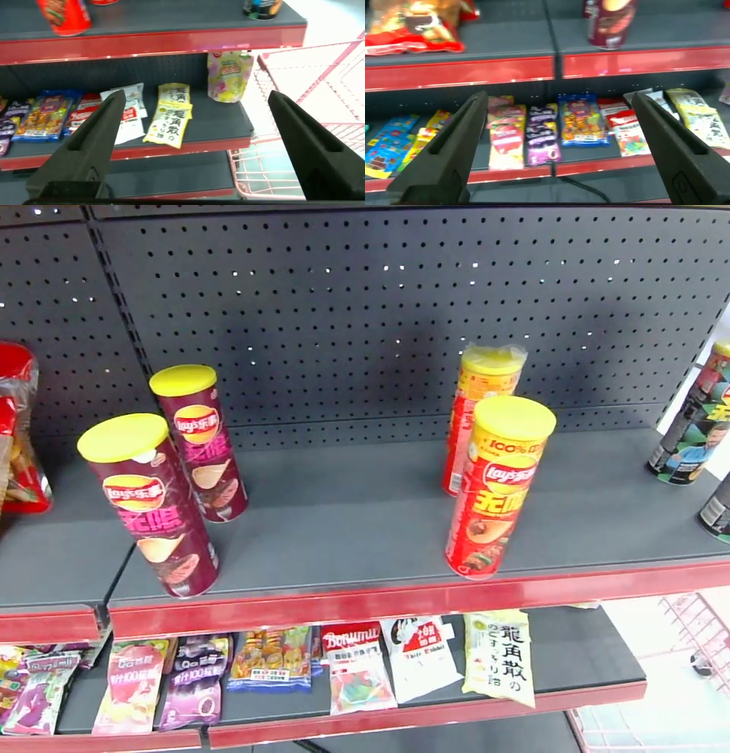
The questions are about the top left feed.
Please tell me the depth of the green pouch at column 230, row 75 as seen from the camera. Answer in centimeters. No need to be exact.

70

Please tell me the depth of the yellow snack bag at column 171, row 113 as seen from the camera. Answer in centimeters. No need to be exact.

70

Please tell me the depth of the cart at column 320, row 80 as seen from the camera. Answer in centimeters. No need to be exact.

78

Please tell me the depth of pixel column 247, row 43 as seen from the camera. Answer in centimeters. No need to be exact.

35

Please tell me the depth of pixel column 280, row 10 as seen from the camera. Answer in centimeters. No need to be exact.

37

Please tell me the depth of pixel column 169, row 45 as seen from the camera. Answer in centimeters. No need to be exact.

34

